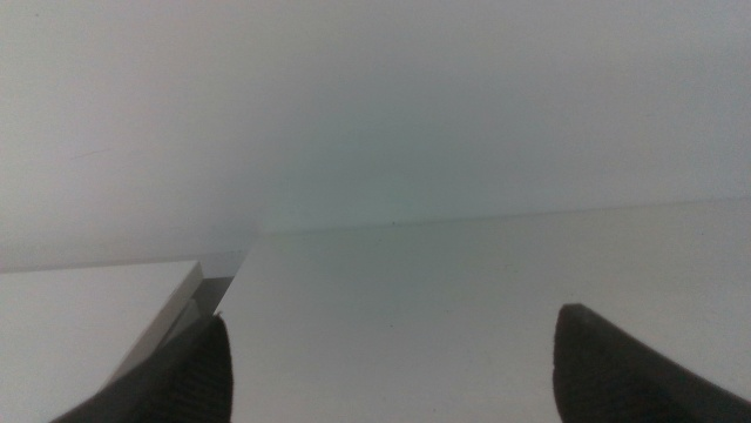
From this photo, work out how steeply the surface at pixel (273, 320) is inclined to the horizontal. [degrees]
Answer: Approx. 0 deg
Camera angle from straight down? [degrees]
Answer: Approx. 68 deg
